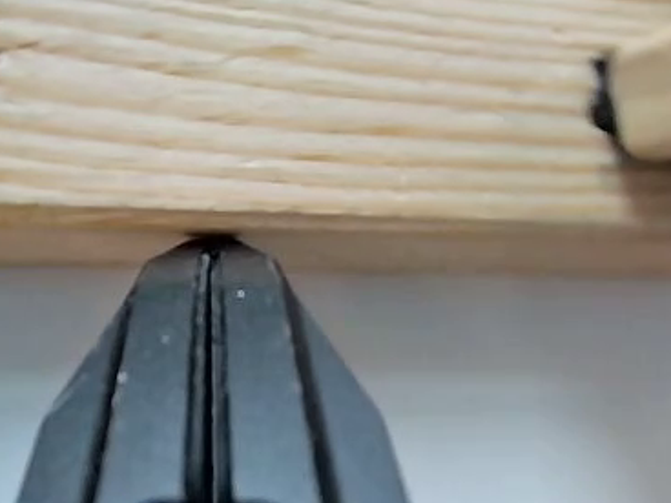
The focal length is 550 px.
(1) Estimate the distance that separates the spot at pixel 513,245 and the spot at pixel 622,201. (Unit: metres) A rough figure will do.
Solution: 0.02 m
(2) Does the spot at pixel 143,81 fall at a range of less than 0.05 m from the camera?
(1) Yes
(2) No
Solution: (2) No
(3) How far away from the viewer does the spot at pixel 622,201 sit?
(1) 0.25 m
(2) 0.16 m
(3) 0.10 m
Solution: (3) 0.10 m
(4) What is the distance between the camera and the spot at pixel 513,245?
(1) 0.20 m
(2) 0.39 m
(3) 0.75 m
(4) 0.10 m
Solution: (4) 0.10 m
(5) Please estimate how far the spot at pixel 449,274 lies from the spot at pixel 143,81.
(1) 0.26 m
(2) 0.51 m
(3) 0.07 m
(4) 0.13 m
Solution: (3) 0.07 m
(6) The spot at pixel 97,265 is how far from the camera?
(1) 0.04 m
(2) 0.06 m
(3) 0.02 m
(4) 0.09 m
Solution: (4) 0.09 m
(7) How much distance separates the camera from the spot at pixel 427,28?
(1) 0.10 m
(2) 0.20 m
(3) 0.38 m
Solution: (1) 0.10 m
